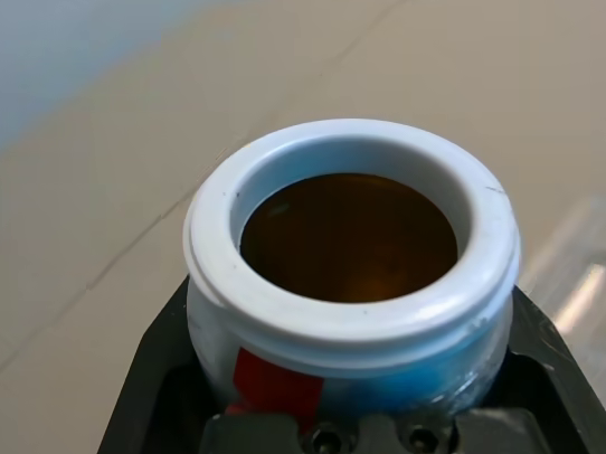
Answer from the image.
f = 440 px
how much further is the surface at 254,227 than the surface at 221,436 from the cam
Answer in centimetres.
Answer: 3.0 centimetres
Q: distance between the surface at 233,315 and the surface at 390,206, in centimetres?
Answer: 4.4 centimetres
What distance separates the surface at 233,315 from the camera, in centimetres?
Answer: 6.4 centimetres
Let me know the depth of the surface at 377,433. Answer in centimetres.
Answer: 6.1 centimetres
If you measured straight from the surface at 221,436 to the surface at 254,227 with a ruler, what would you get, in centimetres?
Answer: 4.2 centimetres
